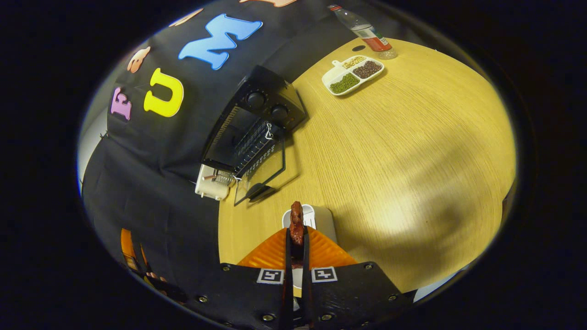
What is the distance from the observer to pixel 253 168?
1.380 feet

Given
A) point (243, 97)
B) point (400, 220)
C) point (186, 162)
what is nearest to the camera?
point (400, 220)

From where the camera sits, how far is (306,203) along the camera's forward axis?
0.254 meters

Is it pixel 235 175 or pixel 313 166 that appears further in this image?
pixel 235 175

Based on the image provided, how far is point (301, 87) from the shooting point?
0.450 m

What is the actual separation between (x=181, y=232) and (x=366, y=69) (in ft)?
4.959

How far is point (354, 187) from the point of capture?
19.3 cm

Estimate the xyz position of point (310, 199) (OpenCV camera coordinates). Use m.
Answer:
(0.028, 0.063, 0.250)

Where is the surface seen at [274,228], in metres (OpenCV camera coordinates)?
(-0.046, 0.152, 0.300)

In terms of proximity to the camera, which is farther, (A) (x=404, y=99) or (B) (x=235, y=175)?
(B) (x=235, y=175)

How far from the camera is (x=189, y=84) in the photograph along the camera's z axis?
45.9cm

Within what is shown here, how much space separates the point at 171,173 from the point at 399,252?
133.7 cm

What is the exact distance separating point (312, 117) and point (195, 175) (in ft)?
3.388

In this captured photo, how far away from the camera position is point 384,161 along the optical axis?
170 mm

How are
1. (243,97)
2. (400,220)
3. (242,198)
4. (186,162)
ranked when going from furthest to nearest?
1. (186,162)
2. (242,198)
3. (243,97)
4. (400,220)

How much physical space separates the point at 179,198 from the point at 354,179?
139.7cm

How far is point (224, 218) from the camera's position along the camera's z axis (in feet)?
1.971

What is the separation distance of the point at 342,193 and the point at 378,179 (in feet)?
0.192

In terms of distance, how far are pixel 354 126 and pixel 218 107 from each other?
2.251 feet

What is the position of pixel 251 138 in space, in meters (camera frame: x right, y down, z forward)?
(-0.156, -0.119, 0.507)

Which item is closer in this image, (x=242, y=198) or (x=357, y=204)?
(x=357, y=204)

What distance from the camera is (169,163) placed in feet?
2.664

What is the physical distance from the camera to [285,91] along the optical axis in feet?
1.080
